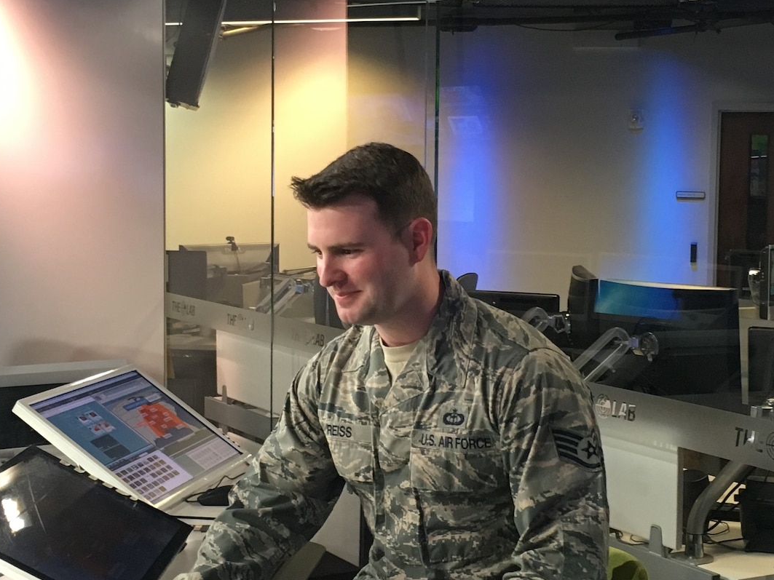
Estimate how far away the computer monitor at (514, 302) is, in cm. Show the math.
Edge pixels: (468, 294), (560, 299)
Real size ≈ 28.3 cm
Size in pixels = sqrt((560 - 468)^2 + (299 - 294)^2) = 92 px
Focal length ≈ 1220 px
Depth = focal length * real size / size in pixels = 1220 * 28.3 / 92 = 375.3 cm
